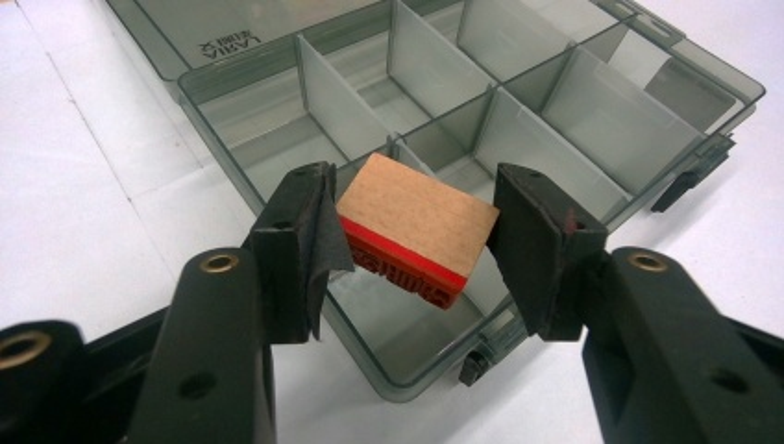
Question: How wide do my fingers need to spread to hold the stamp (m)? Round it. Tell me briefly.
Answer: Somewhere near 0.04 m.

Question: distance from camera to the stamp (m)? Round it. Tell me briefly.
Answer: Roughly 0.10 m.

